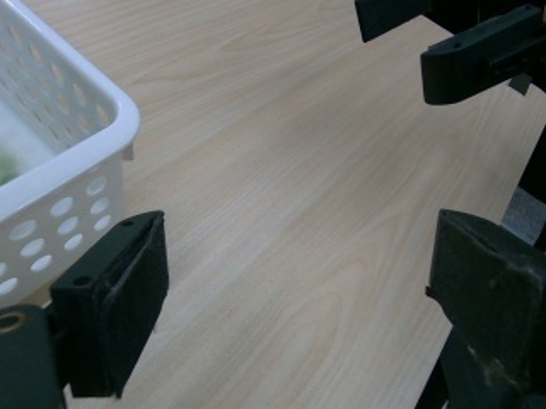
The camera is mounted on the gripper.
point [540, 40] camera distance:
0.132 m
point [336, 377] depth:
0.181 m
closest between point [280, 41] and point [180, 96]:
Point [180, 96]
